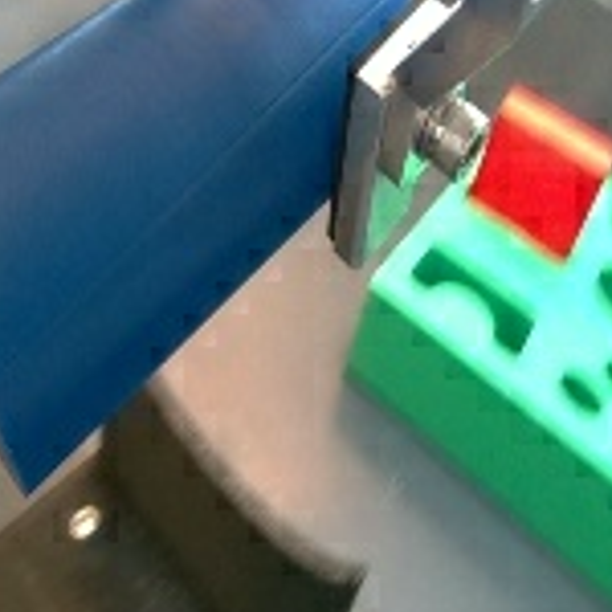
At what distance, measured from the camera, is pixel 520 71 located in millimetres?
552

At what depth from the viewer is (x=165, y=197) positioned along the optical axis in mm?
105

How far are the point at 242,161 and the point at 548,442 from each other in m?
0.24

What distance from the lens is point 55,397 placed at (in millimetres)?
100

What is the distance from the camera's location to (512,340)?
1.191ft

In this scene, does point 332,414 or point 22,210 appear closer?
point 22,210

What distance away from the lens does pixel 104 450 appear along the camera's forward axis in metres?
0.28

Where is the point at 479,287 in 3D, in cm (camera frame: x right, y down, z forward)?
(9.5, -0.8, 36.4)

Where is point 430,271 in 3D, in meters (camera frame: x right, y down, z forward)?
(0.070, -0.015, 0.374)

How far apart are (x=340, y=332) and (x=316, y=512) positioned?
10.0 cm

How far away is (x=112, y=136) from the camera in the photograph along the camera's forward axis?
103 mm

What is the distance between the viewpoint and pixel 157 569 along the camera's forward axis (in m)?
0.26

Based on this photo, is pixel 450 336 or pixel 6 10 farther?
pixel 6 10

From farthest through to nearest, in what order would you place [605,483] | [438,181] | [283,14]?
[438,181] > [605,483] > [283,14]

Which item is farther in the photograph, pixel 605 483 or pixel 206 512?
pixel 605 483

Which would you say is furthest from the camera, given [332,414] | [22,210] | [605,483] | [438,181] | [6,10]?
[438,181]

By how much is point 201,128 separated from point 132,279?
2.3 centimetres

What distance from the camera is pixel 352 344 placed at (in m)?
0.35

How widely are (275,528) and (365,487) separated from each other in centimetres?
10.7

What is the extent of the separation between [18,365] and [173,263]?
0.092ft

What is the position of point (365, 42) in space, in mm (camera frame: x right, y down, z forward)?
(12, -40, 128)

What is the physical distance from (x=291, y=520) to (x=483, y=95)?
38.2 cm

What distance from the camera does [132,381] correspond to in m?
0.11
